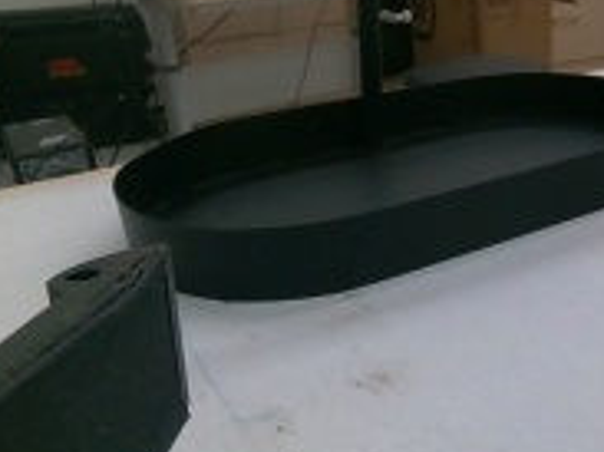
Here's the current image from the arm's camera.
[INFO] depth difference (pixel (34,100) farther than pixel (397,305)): 8.0 feet
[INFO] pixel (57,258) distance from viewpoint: 1.1 feet
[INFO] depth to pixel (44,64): 8.7 feet
